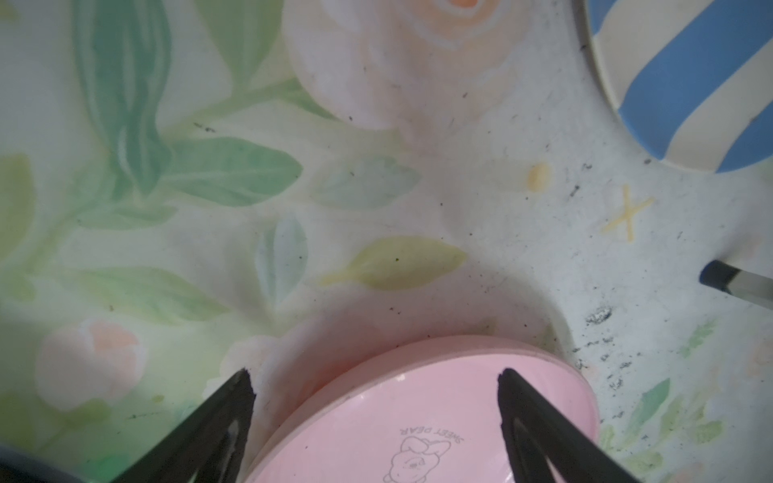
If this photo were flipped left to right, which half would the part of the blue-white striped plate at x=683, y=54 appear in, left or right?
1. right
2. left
2

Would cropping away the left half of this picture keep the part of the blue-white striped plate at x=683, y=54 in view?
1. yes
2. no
1

